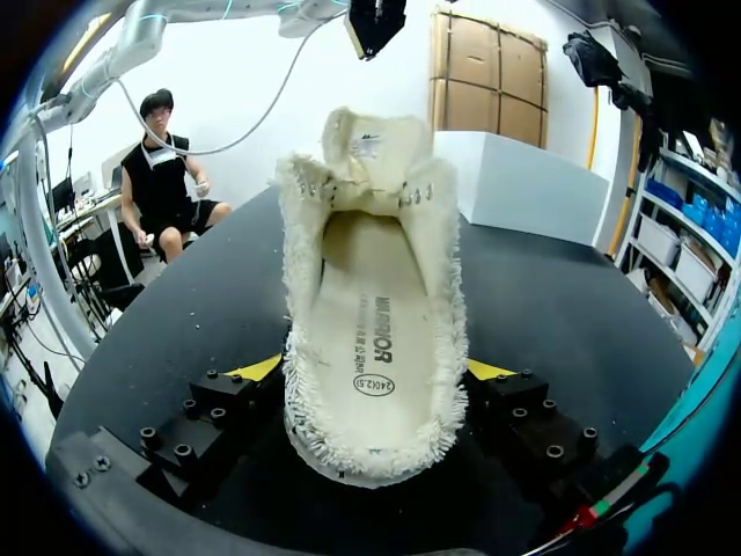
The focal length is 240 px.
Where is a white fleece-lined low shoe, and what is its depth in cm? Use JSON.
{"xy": [376, 346], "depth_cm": 11.4}
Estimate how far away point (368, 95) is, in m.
1.20
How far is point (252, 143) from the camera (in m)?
1.34
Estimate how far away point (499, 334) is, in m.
0.15
